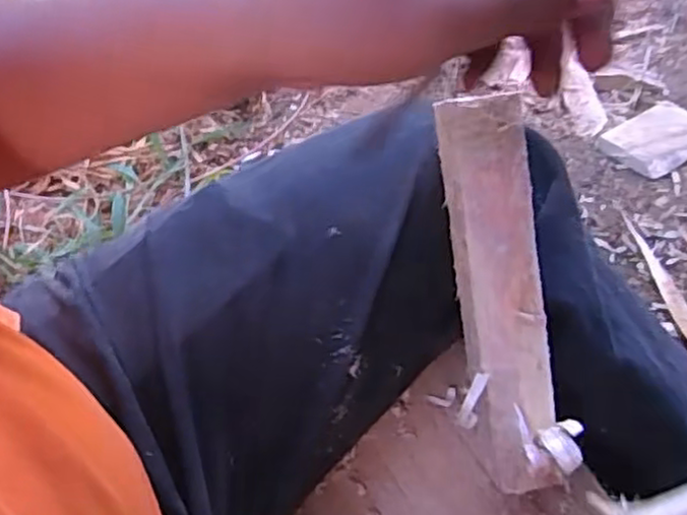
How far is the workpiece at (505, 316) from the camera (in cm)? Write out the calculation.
Edges: (475, 97), (522, 494)
Real size ≈ 23.1 cm
Size in pixels = √((522 - 475)² + (494 - 97)²) = 400 px
Focal length ≈ 710 px
Depth = focal length · real size / size in pixels = 710 · 23.1 / 400 = 41.0 cm
